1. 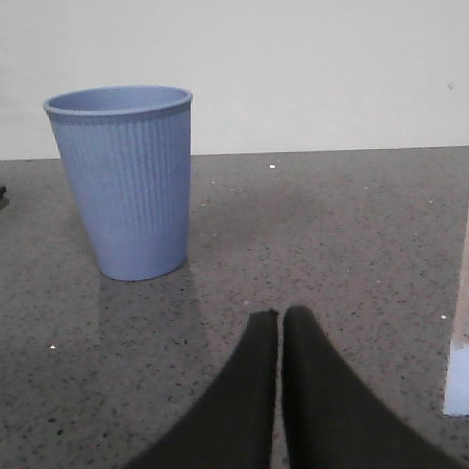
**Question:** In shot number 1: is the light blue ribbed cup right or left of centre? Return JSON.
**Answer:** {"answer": "left"}

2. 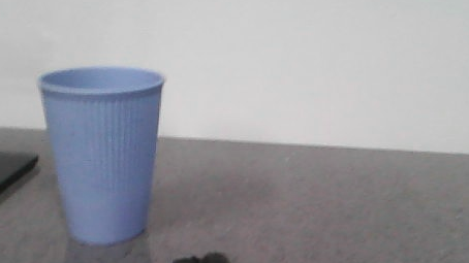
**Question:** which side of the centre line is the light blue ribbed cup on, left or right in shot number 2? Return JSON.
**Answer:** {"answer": "left"}

